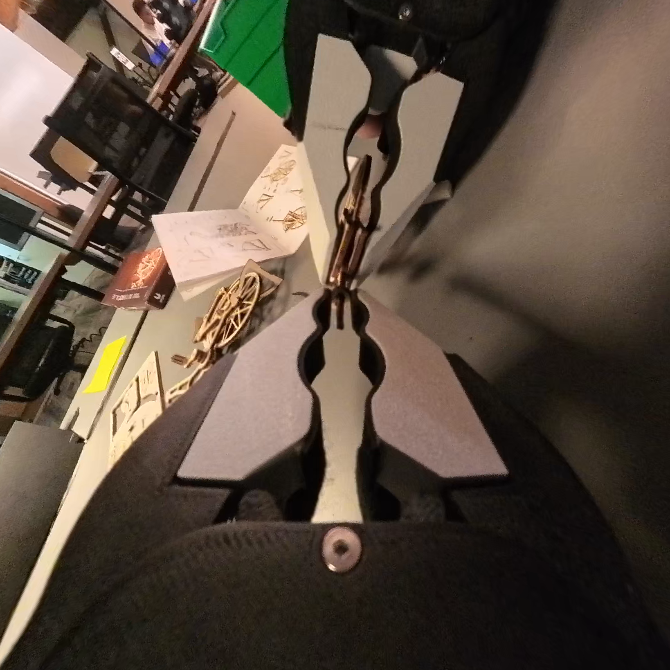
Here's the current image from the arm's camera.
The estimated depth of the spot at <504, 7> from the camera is 12.8cm.
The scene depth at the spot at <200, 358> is 24.4cm.
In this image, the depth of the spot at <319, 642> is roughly 4.3cm.
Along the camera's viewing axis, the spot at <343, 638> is 4.3cm out.
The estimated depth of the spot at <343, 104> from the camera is 13.6cm.
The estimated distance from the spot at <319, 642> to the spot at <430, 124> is 17.0cm.
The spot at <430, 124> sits 14.1cm from the camera.
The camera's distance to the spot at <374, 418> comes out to 7.7cm.
